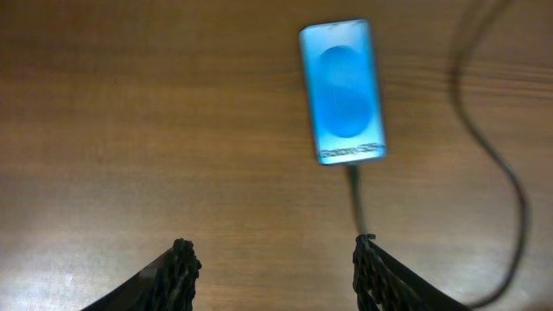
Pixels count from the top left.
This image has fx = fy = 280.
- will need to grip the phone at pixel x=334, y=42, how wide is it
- 7.9 centimetres.
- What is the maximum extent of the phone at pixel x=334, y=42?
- 15.7 centimetres.
